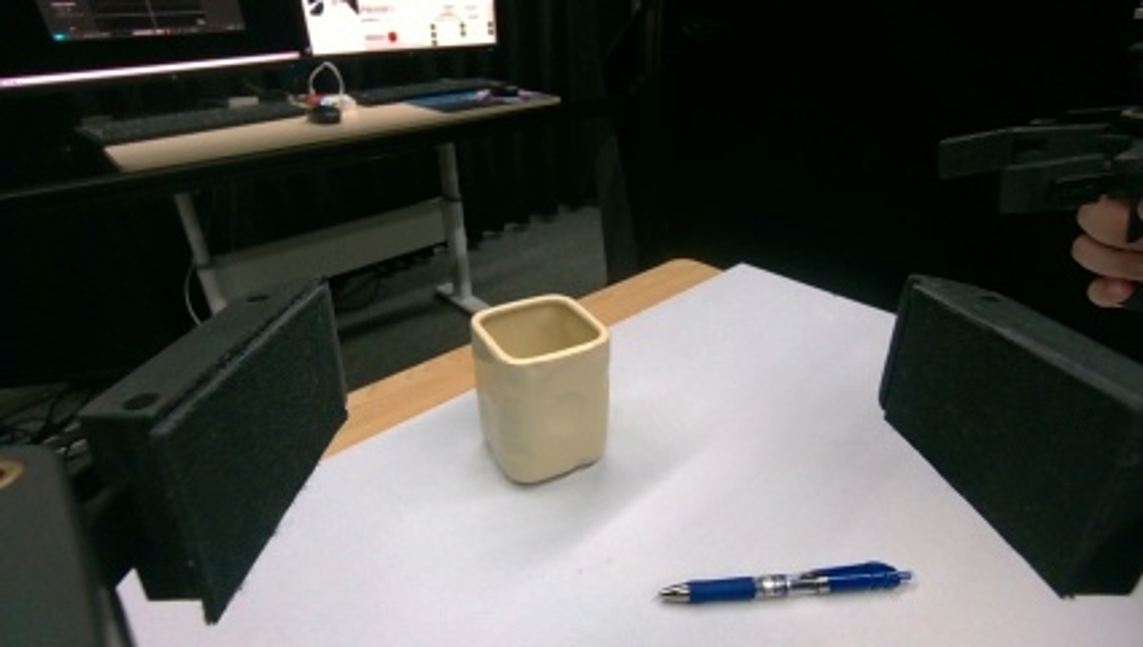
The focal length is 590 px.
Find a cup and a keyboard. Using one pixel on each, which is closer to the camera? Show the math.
Cup: pixel (540, 384), depth ≈ 37.1 cm
Keyboard: pixel (157, 128), depth ≈ 119.5 cm
Comparison: 37.1 < 119.5
Answer: cup
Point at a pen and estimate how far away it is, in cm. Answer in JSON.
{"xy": [872, 575], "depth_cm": 33.4}
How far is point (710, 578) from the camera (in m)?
0.347
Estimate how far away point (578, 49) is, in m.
2.551
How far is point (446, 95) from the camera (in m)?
1.552
